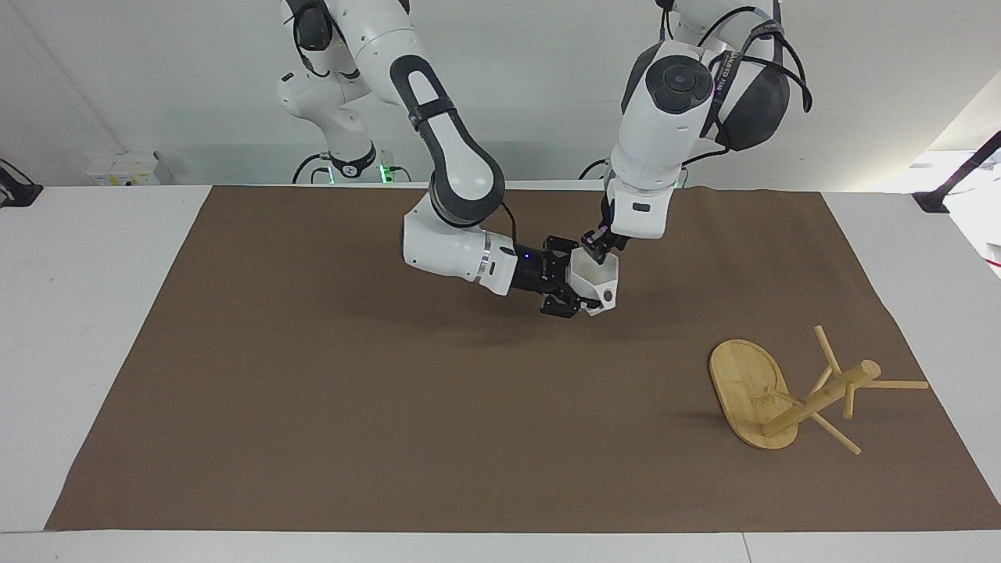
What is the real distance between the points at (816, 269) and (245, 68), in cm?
178.6
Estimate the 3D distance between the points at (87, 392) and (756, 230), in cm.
146.7
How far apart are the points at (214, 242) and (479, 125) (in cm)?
104.4
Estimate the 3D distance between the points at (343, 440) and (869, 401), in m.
0.993
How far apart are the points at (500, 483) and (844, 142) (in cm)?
200.1
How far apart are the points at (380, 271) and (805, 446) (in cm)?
90.9
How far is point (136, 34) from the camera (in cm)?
149.4
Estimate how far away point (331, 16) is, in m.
0.761
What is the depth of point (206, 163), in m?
1.916
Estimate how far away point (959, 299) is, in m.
1.079
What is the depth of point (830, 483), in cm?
83.4
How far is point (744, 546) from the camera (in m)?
0.773
